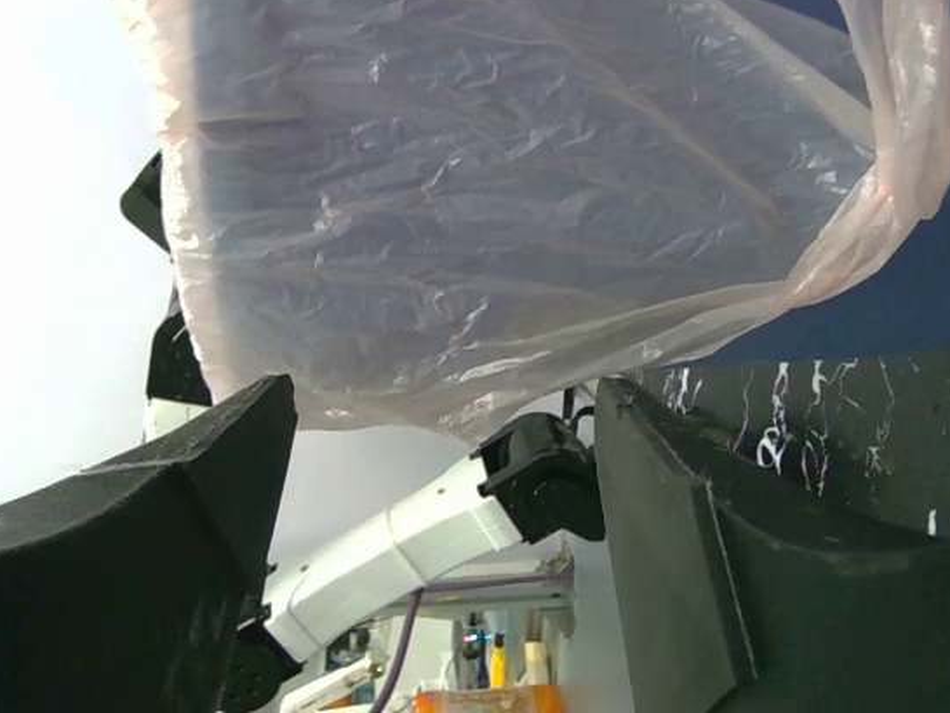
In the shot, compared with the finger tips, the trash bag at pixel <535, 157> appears higher.
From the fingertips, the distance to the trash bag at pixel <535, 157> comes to 52mm.
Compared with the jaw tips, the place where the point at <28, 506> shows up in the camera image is lower.
